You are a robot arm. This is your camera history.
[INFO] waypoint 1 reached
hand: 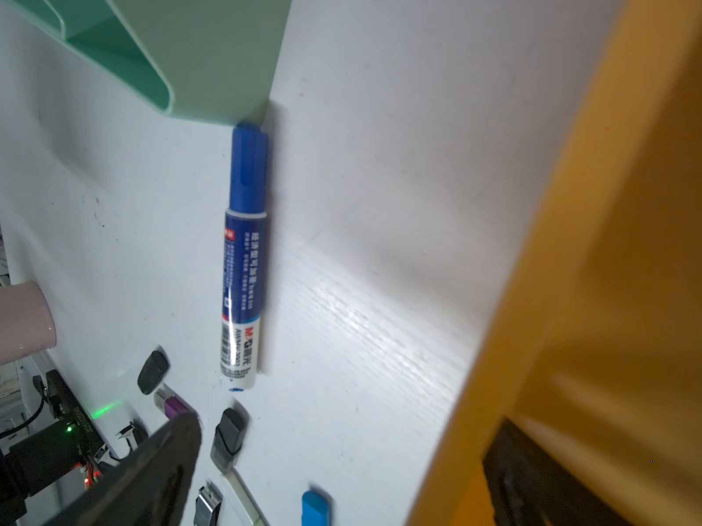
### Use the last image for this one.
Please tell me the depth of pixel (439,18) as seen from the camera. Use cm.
9.0

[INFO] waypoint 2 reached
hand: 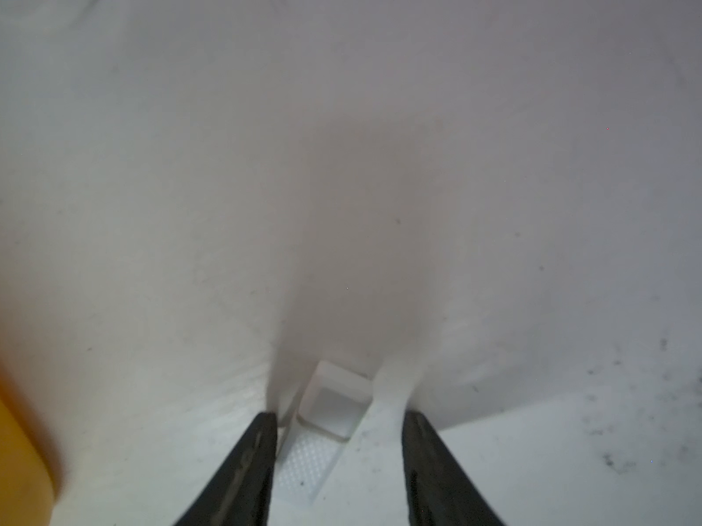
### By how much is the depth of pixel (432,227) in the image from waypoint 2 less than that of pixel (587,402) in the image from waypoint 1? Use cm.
2.2

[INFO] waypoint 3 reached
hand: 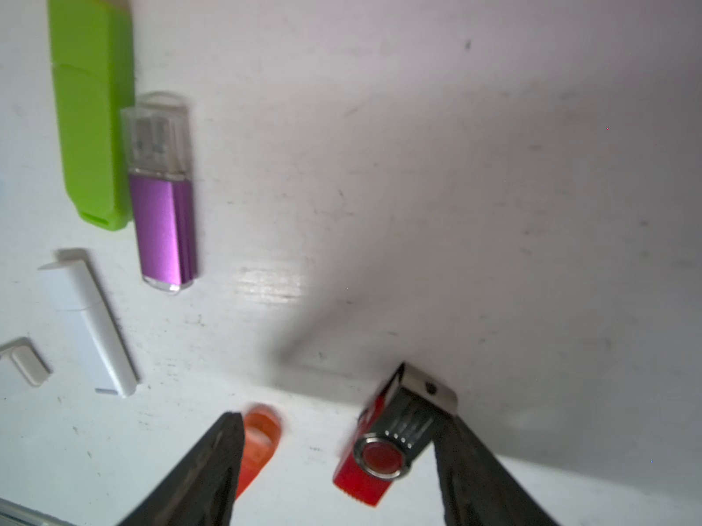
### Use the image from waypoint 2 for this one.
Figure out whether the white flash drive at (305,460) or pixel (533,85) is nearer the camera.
pixel (533,85)

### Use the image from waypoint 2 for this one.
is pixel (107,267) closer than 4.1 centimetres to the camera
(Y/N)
N.

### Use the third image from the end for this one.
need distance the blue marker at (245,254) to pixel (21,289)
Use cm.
40.8

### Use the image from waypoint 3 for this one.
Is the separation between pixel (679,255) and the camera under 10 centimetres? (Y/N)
Y.

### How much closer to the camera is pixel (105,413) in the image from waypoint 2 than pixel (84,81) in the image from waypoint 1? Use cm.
8.9

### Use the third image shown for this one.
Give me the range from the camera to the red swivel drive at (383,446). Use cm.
8.9

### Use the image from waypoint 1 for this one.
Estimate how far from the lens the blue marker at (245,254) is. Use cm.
13.4

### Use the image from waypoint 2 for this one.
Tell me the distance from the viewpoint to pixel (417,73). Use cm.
6.5

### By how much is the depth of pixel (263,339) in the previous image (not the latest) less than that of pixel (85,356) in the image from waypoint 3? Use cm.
2.4

